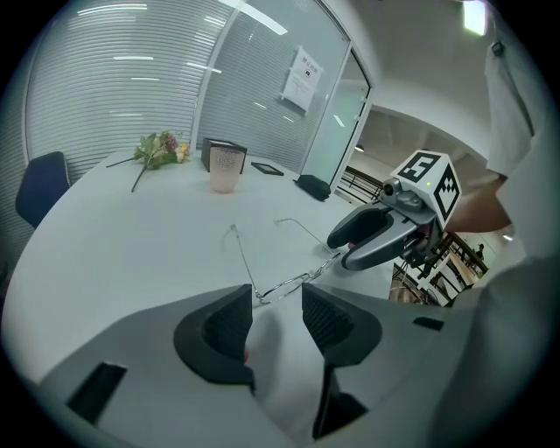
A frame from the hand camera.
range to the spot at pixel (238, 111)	67 centimetres.
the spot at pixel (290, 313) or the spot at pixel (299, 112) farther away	The spot at pixel (299, 112).
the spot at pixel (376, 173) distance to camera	423 centimetres.
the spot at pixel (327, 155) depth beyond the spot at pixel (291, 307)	143 centimetres.
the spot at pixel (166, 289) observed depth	10 centimetres.
